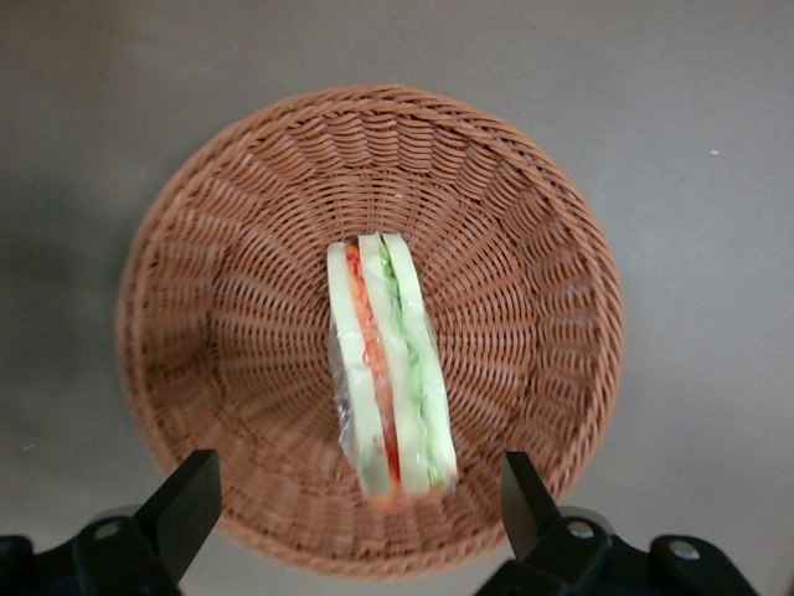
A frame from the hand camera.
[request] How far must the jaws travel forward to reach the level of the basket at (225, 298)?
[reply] Approx. 0.158 m.
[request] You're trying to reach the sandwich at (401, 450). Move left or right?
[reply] Confirmed: right.
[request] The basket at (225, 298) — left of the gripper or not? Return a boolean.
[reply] True
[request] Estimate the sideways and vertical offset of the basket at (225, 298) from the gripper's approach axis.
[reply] Move 0.101 m left and 0.031 m up.
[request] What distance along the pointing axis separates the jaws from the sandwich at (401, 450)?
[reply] About 0.058 m.
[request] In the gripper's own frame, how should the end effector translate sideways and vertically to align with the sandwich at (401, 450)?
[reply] Move 0.013 m right and 0.026 m down.
